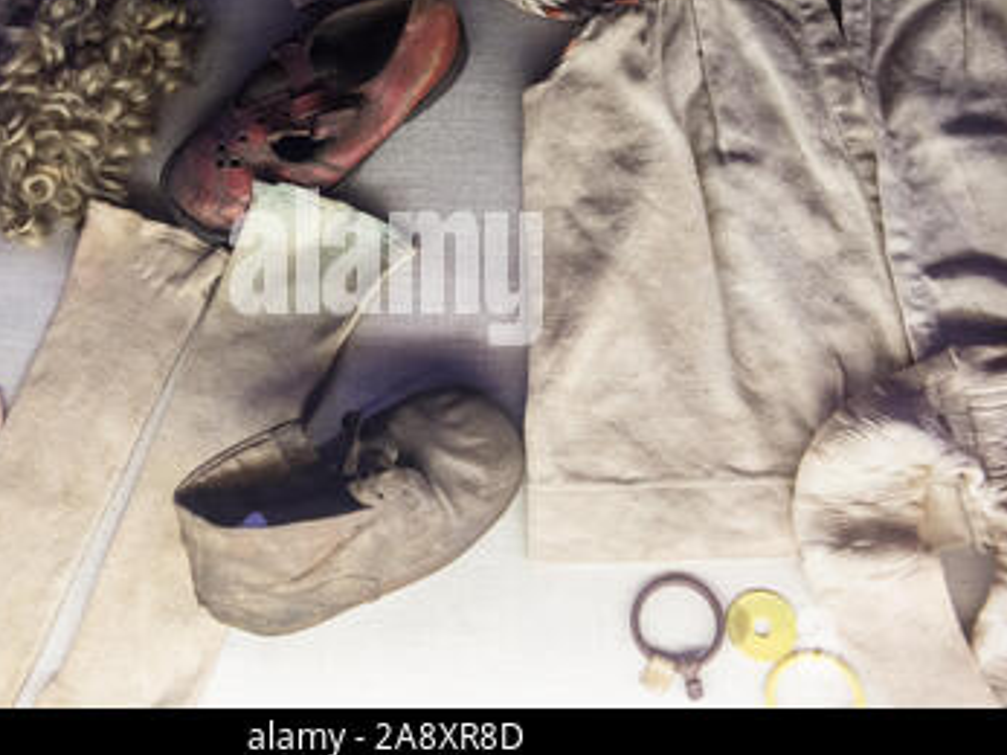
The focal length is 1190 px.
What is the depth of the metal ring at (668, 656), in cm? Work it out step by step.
Edge pixels: (689, 571), (690, 700)
Physical span: about 5.3 cm
Apparent span = sqrt((690 - 689)^2 + (700 - 571)^2) = 129 px
Distance from the camera = focal length * physical span / apparent span = 1190 * 5.3 / 129 = 48.9 cm
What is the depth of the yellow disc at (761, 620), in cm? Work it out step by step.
Edge pixels: (761, 588), (761, 662)
Physical span: about 3.0 cm
Apparent span = 662 - 588 = 74 px
Distance from the camera = focal length * physical span / apparent span = 1190 * 3.0 / 74 = 48.2 cm
